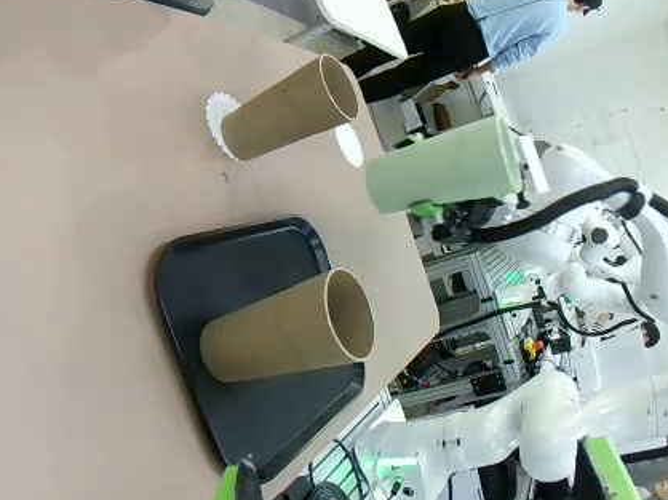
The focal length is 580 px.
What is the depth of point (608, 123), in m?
5.089
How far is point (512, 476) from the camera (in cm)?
294.8
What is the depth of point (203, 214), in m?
0.619
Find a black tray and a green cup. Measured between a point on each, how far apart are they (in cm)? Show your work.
Black tray: at (210, 273), depth ≈ 60.1 cm
Green cup: at (472, 162), depth ≈ 60.1 cm
Gap in the image plane ≈ 30.4 cm
Depth gap = 60.1 - 60.1 = 0.0 cm
Total distance = √(gap in the image plane² + depth gap²) = √(30.4² + 0.0²) = 30.4 cm
